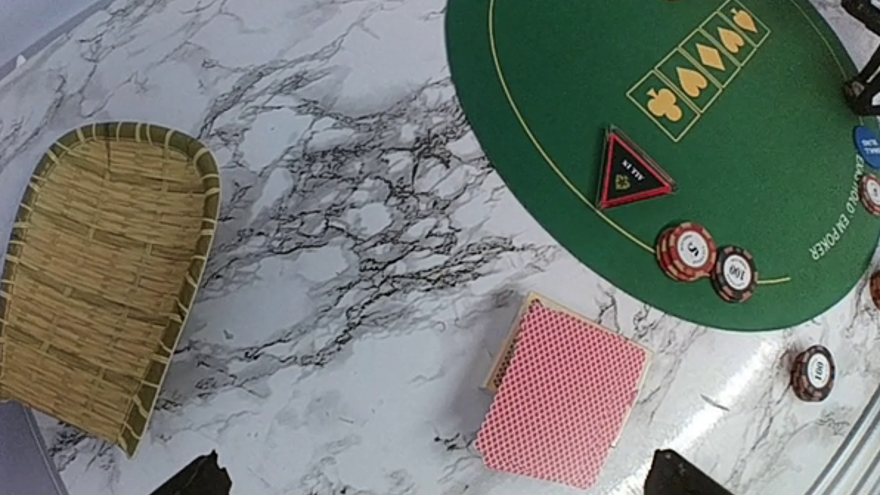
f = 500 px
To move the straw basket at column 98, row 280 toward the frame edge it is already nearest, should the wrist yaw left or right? right
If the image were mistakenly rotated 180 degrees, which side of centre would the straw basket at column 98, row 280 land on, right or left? right
